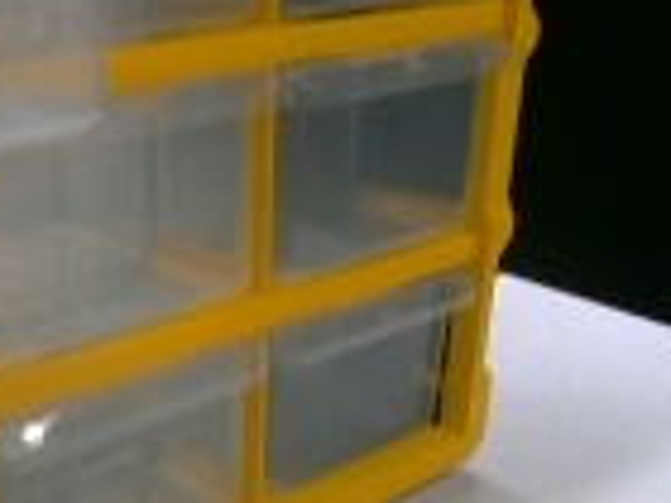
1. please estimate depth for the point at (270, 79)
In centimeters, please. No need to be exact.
35
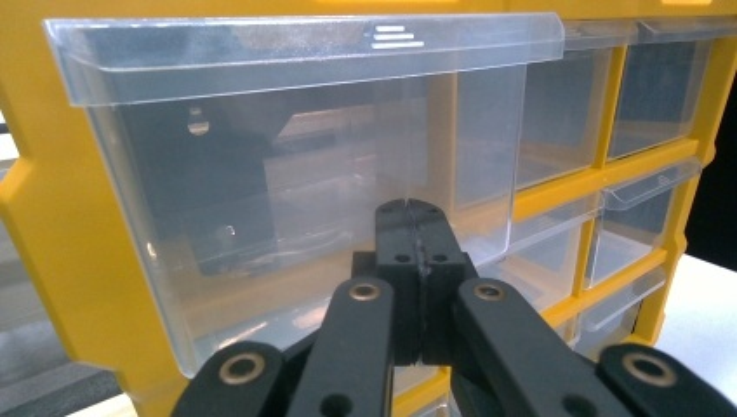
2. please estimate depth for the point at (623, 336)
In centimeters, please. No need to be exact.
35
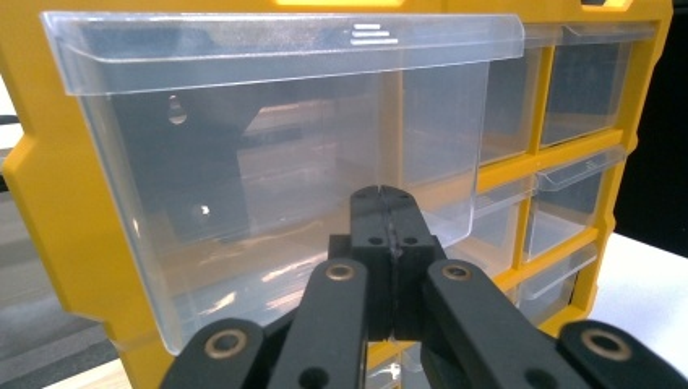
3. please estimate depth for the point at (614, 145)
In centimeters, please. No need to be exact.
29
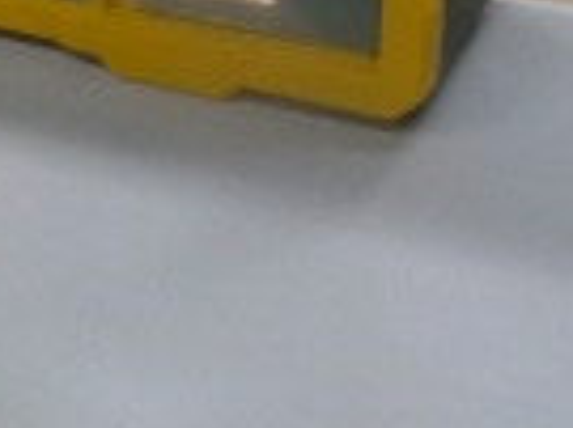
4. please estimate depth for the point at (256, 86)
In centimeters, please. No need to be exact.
35
